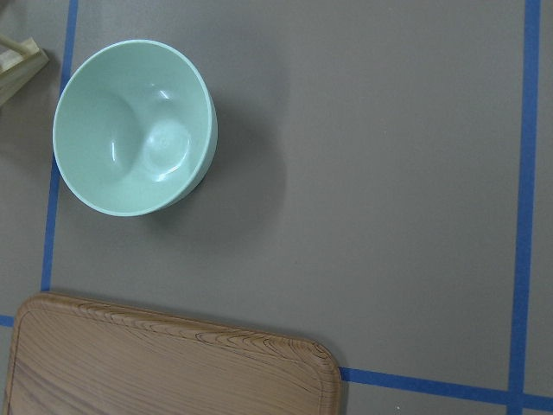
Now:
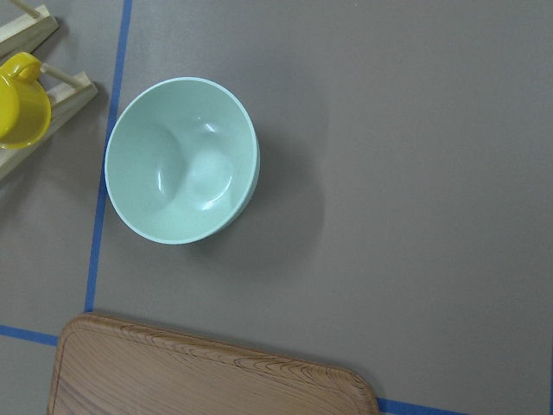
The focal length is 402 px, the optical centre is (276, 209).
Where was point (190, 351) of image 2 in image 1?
[150, 327]
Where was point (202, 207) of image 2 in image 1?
[160, 178]
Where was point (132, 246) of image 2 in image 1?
[89, 222]
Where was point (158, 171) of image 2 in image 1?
[112, 142]
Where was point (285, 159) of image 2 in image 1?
[245, 127]
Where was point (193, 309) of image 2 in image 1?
[154, 285]
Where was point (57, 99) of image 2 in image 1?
[4, 68]
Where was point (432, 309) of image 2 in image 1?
[394, 276]
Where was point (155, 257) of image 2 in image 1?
[113, 232]
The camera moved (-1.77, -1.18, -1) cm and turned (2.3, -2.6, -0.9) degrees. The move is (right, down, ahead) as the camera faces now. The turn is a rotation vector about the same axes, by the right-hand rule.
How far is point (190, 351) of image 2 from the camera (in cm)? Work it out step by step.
Same point in image 1: (150, 327)
Lens distortion: small
Corrected for the turn = (150, 327) rotated by (-2.3, 2.6, 0.9) degrees = (166, 341)
Disparity in x = 166 - 190 = -24 px
Pixels from centre = 166 - 276 = -110 px
Depth = (focal length · move right - pixels from centre · move ahead) / disparity = (402 · (-1.77) - (-110) · (-1)) / (-24) = (-711.54 - 110) / (-24) = -821.54 / (-24) = 34.2 cm
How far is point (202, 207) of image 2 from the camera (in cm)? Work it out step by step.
Same point in image 1: (160, 178)
Lens distortion: small
Corrected for the turn = (160, 178) rotated by (-2.3, 2.6, 0.9) degrees = (180, 193)
Disparity in x = 180 - 202 = -22 px
Pixels from centre = 180 - 276 = -96 px
Depth = (focal length · move right - pixels from centre · move ahead) / disparity = (402 · (-1.77) - (-96) · (-1)) / (-22) = (-711.54 - 96) / (-22) = -807.54 / (-22) = 36.7 cm
